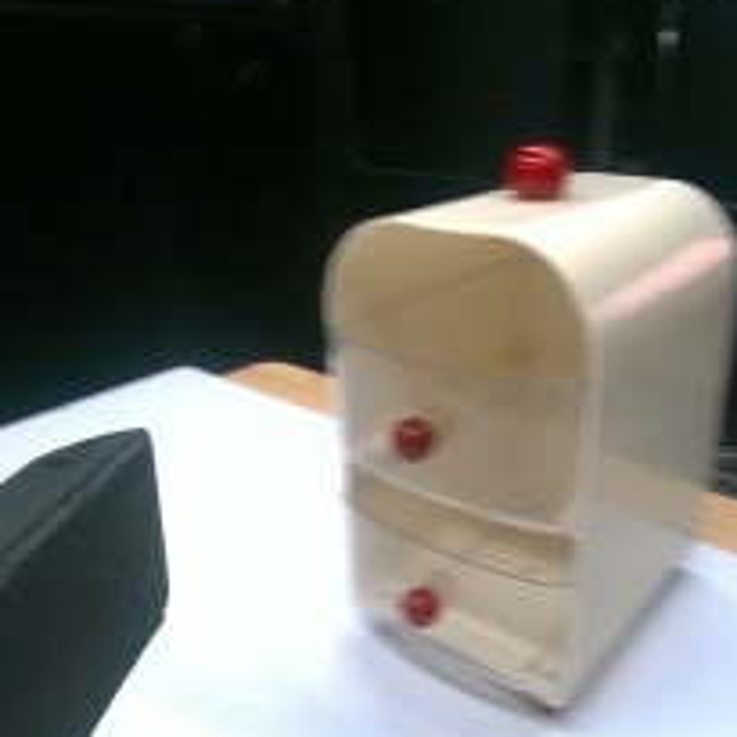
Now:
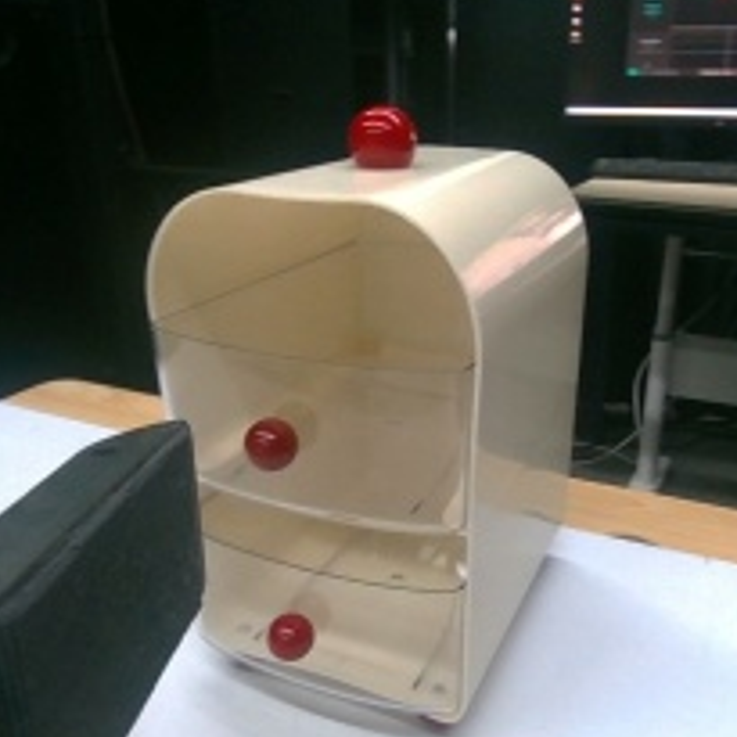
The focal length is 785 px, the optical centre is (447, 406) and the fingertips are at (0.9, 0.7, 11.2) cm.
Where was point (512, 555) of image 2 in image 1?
[634, 562]
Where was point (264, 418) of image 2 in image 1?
[410, 417]
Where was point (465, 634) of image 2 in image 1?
[575, 627]
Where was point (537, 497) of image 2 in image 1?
[672, 511]
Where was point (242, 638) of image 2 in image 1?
[383, 604]
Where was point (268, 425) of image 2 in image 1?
[413, 423]
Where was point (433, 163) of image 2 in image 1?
[587, 194]
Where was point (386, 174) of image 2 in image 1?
[537, 206]
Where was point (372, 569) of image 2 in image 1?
[505, 560]
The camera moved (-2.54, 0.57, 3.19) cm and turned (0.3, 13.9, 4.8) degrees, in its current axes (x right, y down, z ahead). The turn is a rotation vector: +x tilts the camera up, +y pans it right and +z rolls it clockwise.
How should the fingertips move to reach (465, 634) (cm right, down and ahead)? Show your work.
Match in image 1: (575, 627)
Lens distortion: small
Corrected for the turn = (575, 627) rotated by (-0.3, -13.9, -4.8) degrees = (402, 625)
Parallax in x = 402 - 465 = -63 px
Pixels from centre = 402 - 447 = -45 px
Depth = (focal length * move right - pixels from centre * move ahead) / parallax = (785 * (-2.54) - (-45) * 3.19) / (-63) = (-1993.9 - (-143.55)) / (-63) = -1850.35 / (-63) = 29.4 cm
Right of the camera = (x - centre x) * depth / focal length = (465 - 447) * 29.4 / 785 = 0.7 cm
Down from the camera = (y - centre y) * depth / focal length = (634 - 406) * 29.4 / 785 = 8.5 cm
Offset = (right, down, depth) - fingertips = (0.7, 8.5, 29.4) - (0.9, 0.7, 11.2) = (-0.2, 7.8, 18.2) cm
If I closed now, would that point be between the fingertips? no
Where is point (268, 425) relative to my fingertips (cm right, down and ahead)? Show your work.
Match in image 1: (413, 423)
Lens distortion: small
Corrected for the turn = (413, 423) rotated by (-0.3, -13.9, -4.8) degrees = (218, 439)
Parallax in x = 218 - 268 = -50 px
Pixels from centre = 218 - 447 = -229 px
Depth = (focal length * move right - pixels from centre * move ahead) / parallax = (785 * (-2.54) - (-229) * 3.19) / (-50) = (-1993.9 - (-730.51)) / (-50) = -1263.39 / (-50) = 25.3 cm
Right of the camera = (x - centre x) * depth / focal length = (268 - 447) * 25.3 / 785 = -5.8 cm
Down from the camera = (y - centre y) * depth / focal length = (425 - 406) * 25.3 / 785 = 0.6 cm
Offset = (right, down, depth) - fingertips = (-5.8, 0.6, 25.3) - (0.9, 0.7, 11.2) = (-6.7, -0.1, 14.1) cm
If I closed now, would that point be between the fingertips? no
